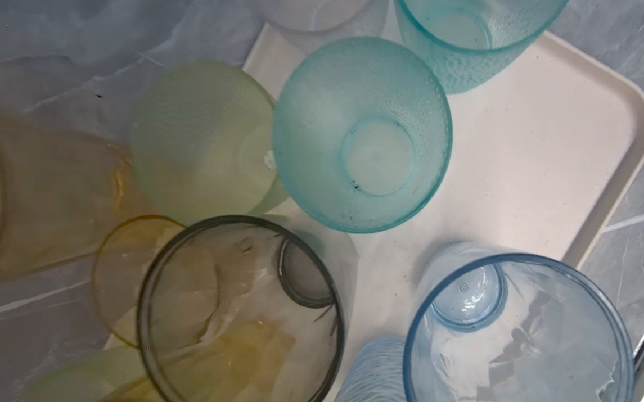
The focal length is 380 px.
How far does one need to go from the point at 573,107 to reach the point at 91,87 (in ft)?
1.189

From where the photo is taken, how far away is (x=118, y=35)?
32.5 cm

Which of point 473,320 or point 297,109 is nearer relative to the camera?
point 297,109

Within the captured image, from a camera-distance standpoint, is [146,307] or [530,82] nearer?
[146,307]

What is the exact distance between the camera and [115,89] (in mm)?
326

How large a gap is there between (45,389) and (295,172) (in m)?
0.196

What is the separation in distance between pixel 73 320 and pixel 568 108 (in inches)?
16.18

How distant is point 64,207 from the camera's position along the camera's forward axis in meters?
0.204

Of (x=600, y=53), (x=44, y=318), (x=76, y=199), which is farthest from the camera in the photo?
(x=44, y=318)

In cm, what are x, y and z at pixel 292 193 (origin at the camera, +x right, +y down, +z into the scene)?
(-1.2, -0.3, 17.4)

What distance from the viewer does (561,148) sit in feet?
0.808

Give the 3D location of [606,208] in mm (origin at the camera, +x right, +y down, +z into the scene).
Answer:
(196, 5, 233)

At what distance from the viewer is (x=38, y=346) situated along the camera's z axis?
347 millimetres

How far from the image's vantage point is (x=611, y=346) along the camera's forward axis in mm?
123

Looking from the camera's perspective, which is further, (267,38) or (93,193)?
(267,38)

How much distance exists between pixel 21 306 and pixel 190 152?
0.829ft

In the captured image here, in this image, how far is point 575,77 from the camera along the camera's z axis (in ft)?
0.797

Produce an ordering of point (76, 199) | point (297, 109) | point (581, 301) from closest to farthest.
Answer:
point (581, 301), point (297, 109), point (76, 199)

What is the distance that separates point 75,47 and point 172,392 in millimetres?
282

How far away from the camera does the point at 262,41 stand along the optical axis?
0.293 m

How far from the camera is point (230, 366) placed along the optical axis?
0.618 ft

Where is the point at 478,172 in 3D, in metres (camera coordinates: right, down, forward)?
(0.114, -0.019, 0.260)

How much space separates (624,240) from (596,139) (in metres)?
0.071
